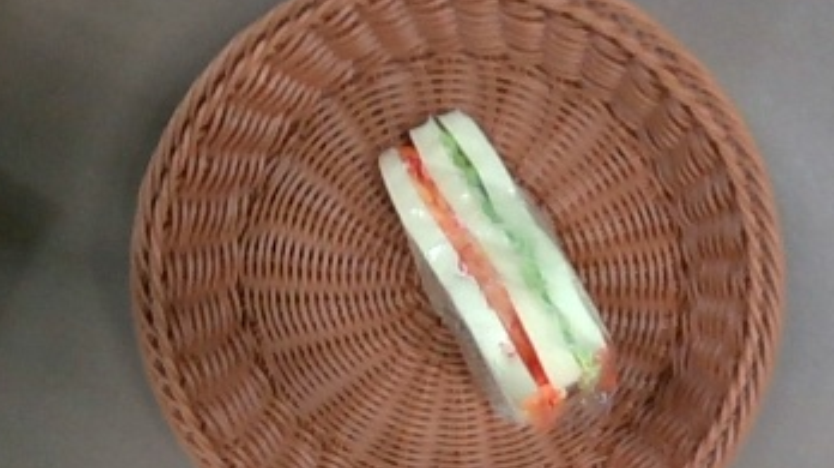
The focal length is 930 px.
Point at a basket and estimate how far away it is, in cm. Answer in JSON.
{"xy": [279, 402], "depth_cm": 47.2}
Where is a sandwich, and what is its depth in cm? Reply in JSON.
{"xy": [494, 265], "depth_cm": 37.4}
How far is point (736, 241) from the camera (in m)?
0.42
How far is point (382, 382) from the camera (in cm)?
46.9
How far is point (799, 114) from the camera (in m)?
0.45
